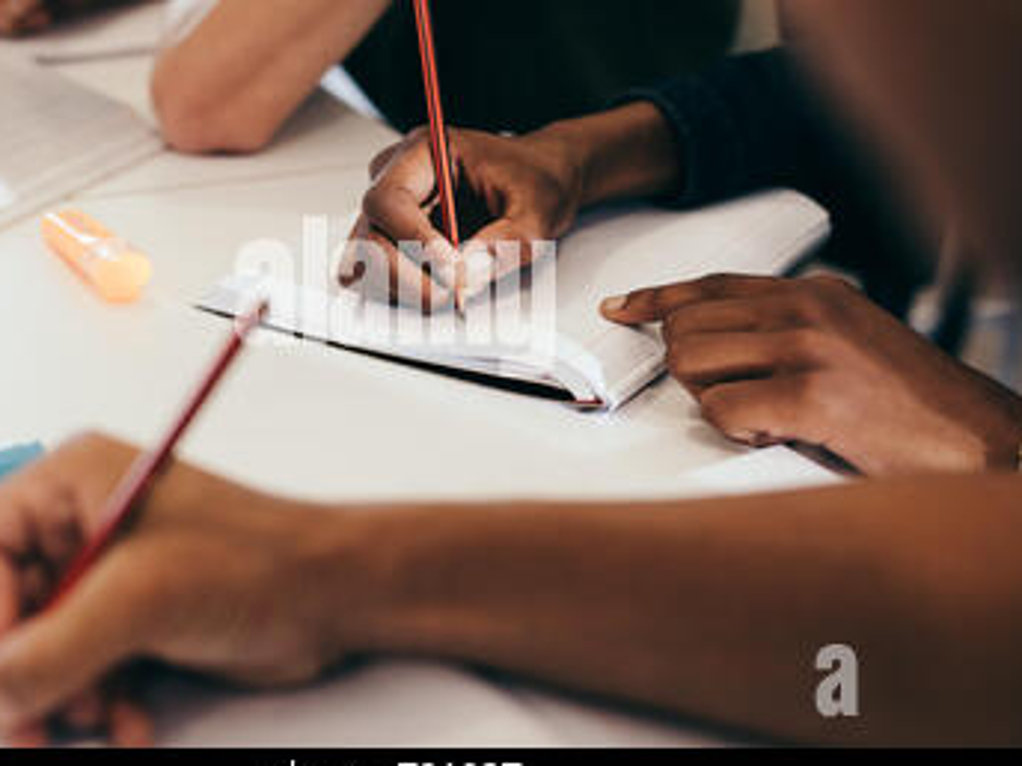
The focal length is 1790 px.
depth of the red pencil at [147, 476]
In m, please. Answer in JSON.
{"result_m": 0.55}

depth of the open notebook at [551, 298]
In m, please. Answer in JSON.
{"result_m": 0.77}

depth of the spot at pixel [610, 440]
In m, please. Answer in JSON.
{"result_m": 0.69}

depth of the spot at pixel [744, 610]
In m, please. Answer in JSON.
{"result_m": 0.55}

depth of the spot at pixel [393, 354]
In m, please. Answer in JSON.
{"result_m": 0.74}

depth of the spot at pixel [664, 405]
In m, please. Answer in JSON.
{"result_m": 0.72}

